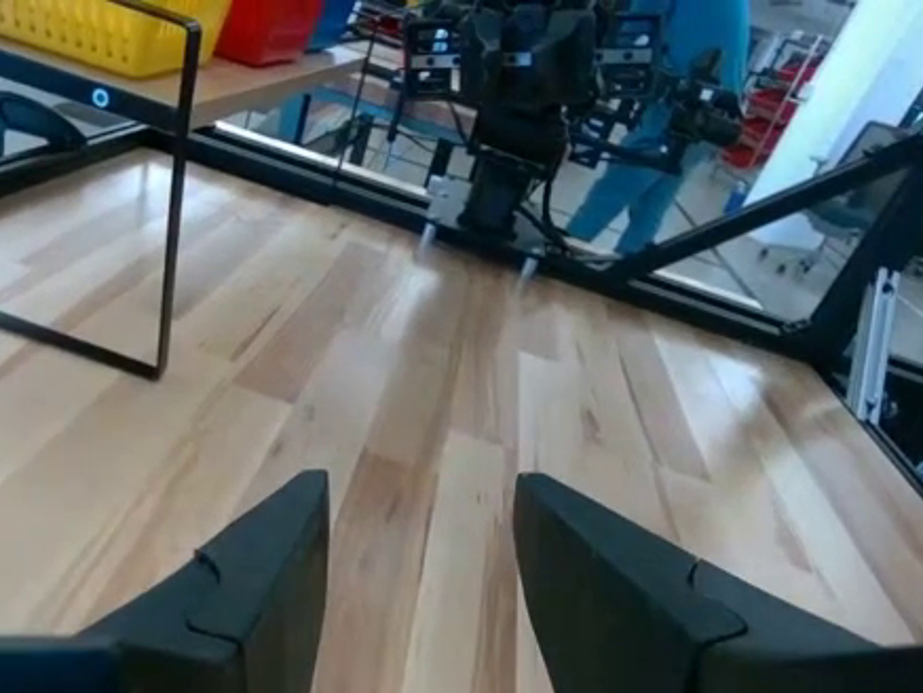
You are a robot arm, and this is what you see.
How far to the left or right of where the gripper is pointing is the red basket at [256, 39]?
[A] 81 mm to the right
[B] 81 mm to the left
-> B
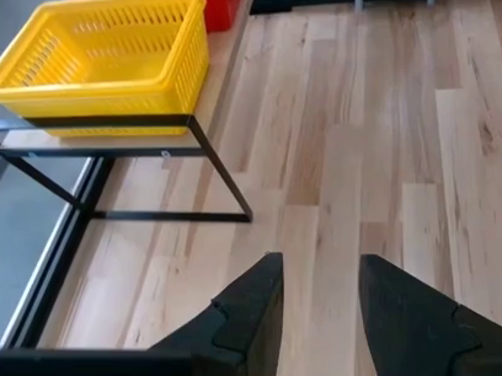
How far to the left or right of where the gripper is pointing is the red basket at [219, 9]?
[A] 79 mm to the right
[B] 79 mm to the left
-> B
